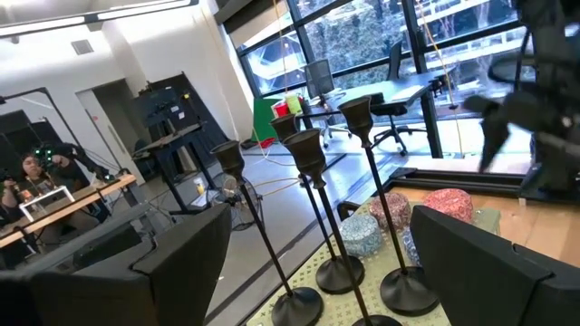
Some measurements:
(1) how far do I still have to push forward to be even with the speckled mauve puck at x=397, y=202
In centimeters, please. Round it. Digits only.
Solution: 32
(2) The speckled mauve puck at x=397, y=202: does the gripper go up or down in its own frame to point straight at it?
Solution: down
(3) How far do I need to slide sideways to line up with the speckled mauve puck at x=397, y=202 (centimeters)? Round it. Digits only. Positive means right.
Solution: 15
